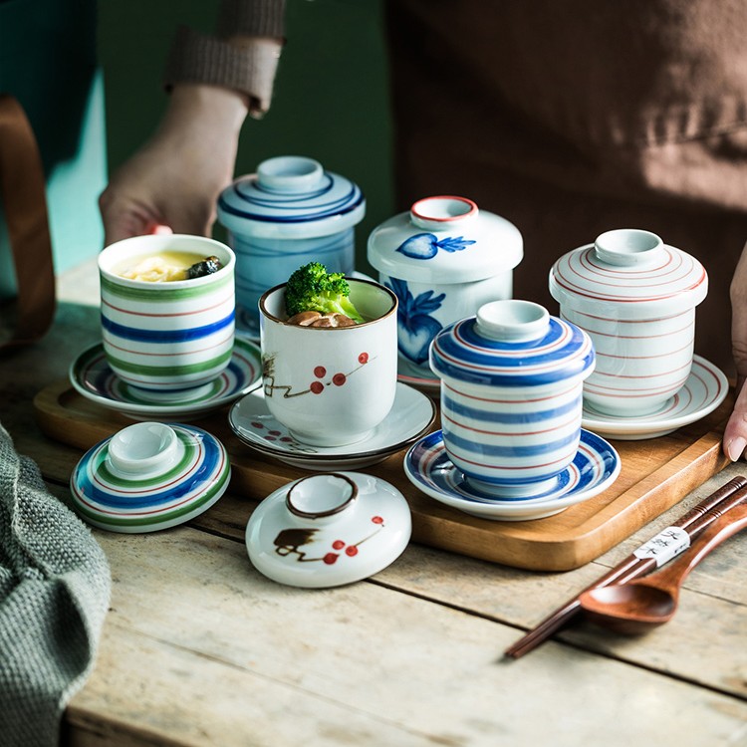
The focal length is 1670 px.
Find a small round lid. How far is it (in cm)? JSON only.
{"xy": [328, 530], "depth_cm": 85.3}
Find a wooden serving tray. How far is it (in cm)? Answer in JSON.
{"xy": [447, 525], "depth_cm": 88.1}
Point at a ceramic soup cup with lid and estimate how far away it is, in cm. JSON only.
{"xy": [512, 396], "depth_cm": 84.6}
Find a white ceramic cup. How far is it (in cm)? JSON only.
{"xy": [631, 317], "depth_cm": 93.3}
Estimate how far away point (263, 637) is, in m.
0.814
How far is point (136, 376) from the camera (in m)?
0.993
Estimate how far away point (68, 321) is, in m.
1.212
